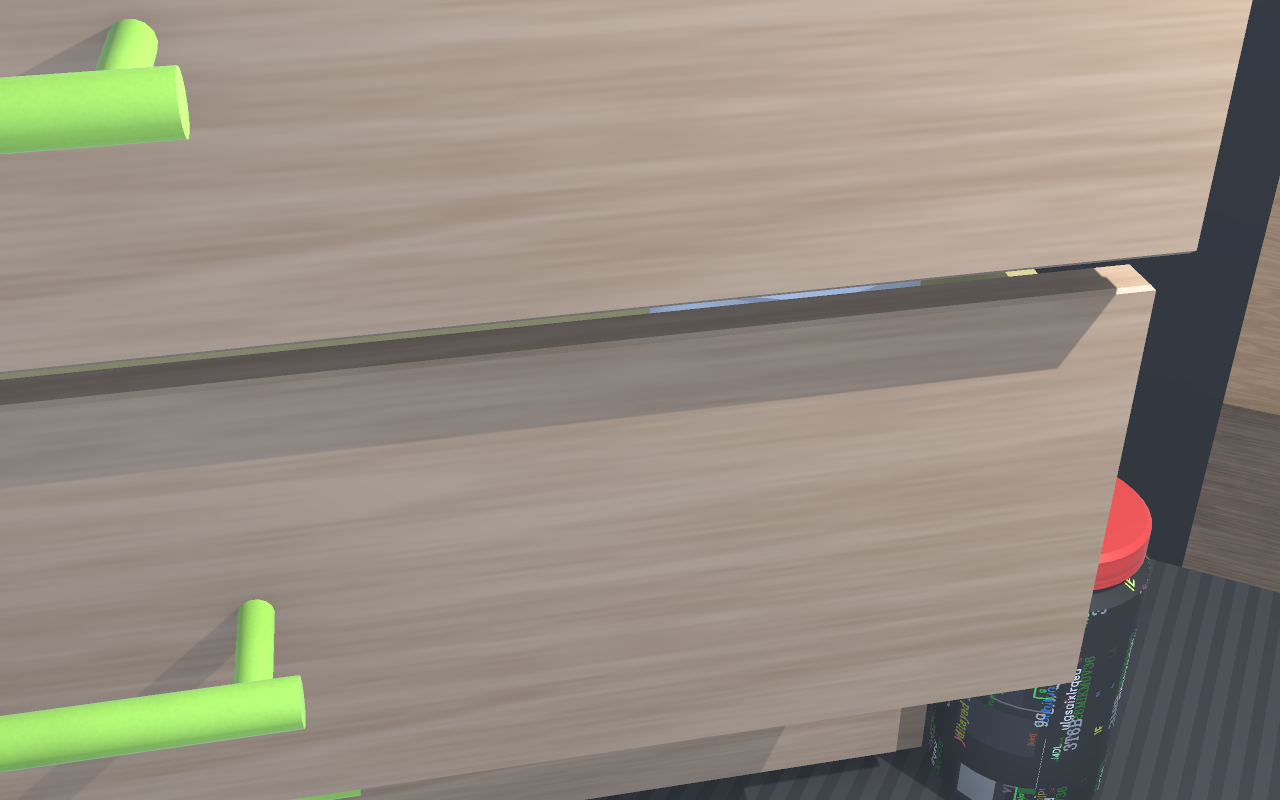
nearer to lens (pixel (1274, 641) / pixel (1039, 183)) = Pixel (1039, 183)
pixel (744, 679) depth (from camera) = 36.0 cm
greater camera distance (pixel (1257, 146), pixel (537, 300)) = Pixel (1257, 146)
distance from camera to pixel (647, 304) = 28.4 cm
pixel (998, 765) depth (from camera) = 51.2 cm
